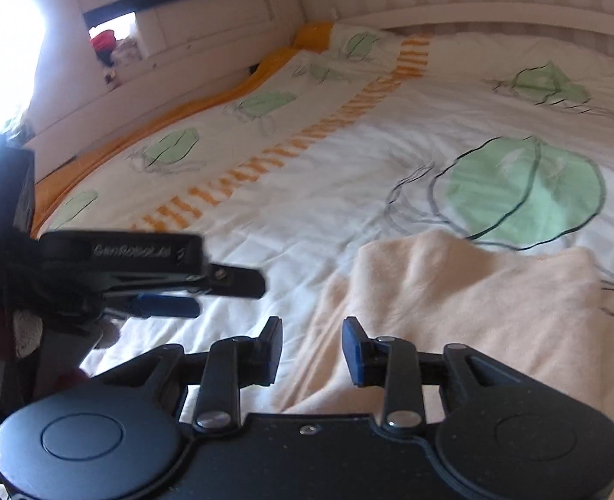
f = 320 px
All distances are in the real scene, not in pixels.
<question>Judging from the image, how far is pixel (299, 2) from pixel (534, 334)?</question>
<answer>142.7cm or so.</answer>
<question>How far is it from pixel (293, 357) over to pixel (133, 115)?</question>
<answer>I get 85.5cm.</answer>
<question>How far is pixel (416, 304) from me, looking through this camera?</question>
<answer>The depth is 21.7cm.</answer>
